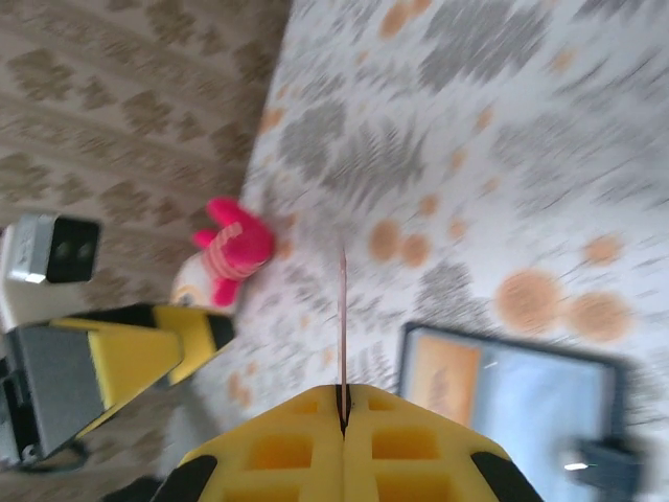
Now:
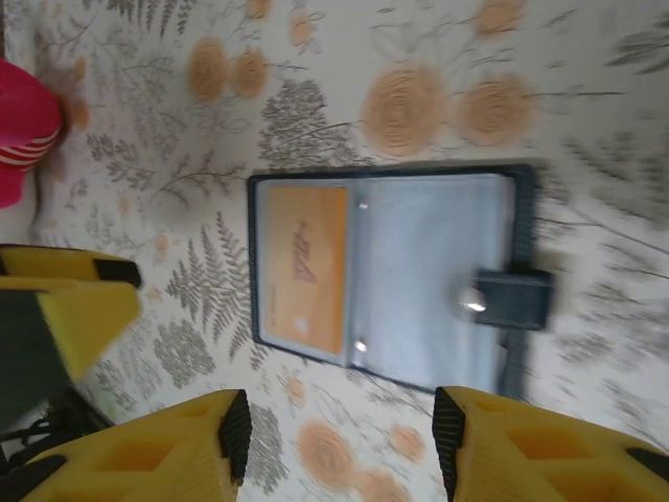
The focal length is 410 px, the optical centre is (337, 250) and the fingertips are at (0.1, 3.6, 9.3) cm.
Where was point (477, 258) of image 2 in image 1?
[576, 429]
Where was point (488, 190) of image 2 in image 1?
[588, 377]
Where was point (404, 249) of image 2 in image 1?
[518, 407]
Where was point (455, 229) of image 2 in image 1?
[559, 401]
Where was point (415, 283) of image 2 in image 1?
[525, 436]
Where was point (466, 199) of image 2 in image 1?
[570, 380]
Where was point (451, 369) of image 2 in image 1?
out of view
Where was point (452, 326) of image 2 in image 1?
[553, 480]
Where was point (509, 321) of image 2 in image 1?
[602, 486]
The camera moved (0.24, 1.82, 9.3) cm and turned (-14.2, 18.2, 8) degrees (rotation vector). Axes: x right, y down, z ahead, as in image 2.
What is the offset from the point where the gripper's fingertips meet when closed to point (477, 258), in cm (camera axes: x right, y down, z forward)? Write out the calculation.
Match in image 1: (576, 429)
Lens distortion: too large to triangulate
Depth: about 16.5 cm
Right of the camera = (x - centre x) * depth / focal length = (477 - 337) * 16.5 / 410 = 5.6 cm
Down from the camera = (y - centre y) * depth / focal length = (258 - 250) * 16.5 / 410 = 0.3 cm
Offset = (right, down, depth) - fingertips = (5.6, 0.3, 16.5) - (0.1, 3.6, 9.3) = (5.5, -3.3, 7.2) cm
Between the fingers? no
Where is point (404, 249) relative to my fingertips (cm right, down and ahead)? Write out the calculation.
Match in image 1: (518, 407)
Lens distortion: small
With the camera's turn undone = (518, 407) rotated by (14.2, -18.2, -8) degrees = (382, 276)
Shift in y = 276 - 249 = 27 px
Pixels from centre = 276 - 250 = 26 px
Depth = (focal length * move down - pixels from centre * move ahead) / shift = (410 * 1.82 - 26 * 9.3) / 27 = (746.2 - 241.8) / 27 = 504.4 / 27 = 18.7 cm
Right of the camera = (x - centre x) * depth / focal length = (404 - 337) * 18.7 / 410 = 3.1 cm
Down from the camera = (y - centre y) * depth / focal length = (249 - 250) * 18.7 / 410 = 0.0 cm
Offset = (right, down, depth) - fingertips = (3.1, 0.0, 18.7) - (0.1, 3.6, 9.3) = (3.0, -3.6, 9.4) cm
Between the fingers? no
